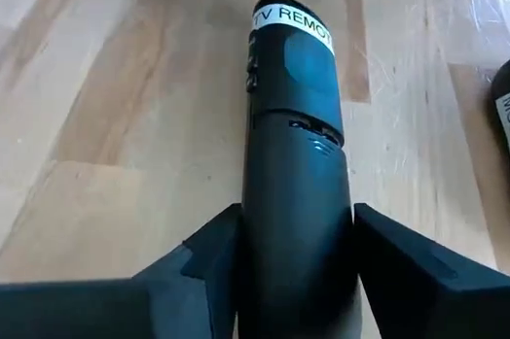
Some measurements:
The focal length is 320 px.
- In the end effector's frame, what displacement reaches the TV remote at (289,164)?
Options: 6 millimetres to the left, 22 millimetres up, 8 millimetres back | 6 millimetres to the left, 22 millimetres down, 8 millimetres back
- 6 millimetres to the left, 22 millimetres up, 8 millimetres back
